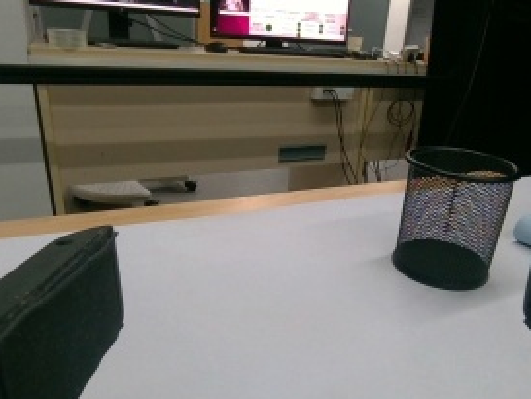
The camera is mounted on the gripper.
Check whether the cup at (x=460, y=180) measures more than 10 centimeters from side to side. no
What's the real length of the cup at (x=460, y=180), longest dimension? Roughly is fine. roughly 13 centimeters
